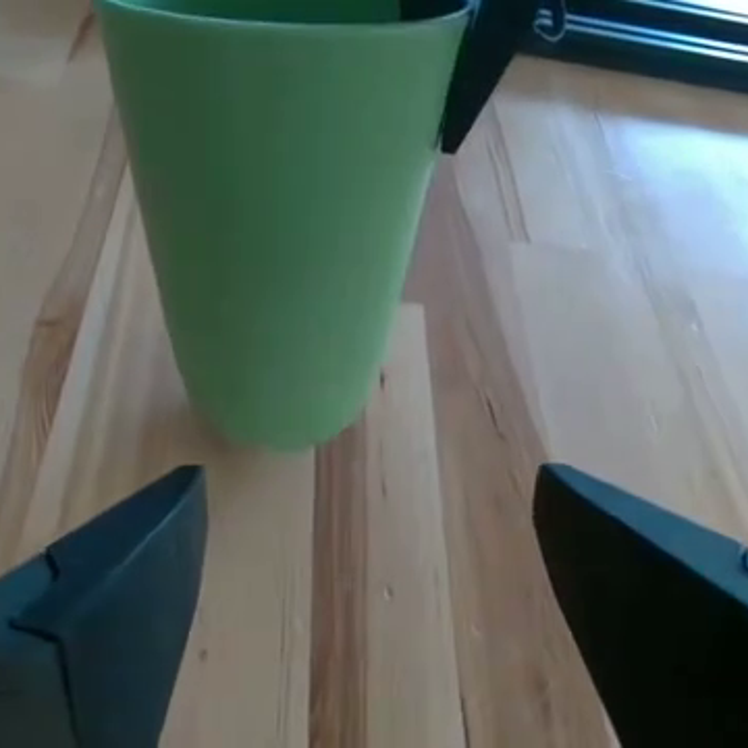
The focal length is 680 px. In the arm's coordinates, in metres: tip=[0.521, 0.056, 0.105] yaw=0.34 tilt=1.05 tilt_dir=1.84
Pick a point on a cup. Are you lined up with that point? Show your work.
Cup: pixel (275, 208)
Where the gripper would land if lowered straight down: (308, 676)
Error right in the picture ≈ -0.021 m
Error up in the picture ≈ 0.070 m
Picture right, in the arm's axes = (cos(yaw), sin(yaw)) = (cos(0.34), sin(0.34)) = (0.943, 0.333)
Picture up, in the arm's axes = (-sin(yaw), cos(yaw)) = (-0.333, 0.943)
Move = error right × picture right + error up × picture up = -0.021 × (0.943, 0.333) + 0.070 × (-0.333, 0.943) = (-0.043, 0.059) m
Target = tip + move = (0.521, 0.056) + (-0.043, 0.059) = (0.478, 0.115) m
Length of the move = √((-0.043)² + 0.059²) = 0.073 m
Lined up (within 0.02 m)? 0.073 ≥ 0.02, so no
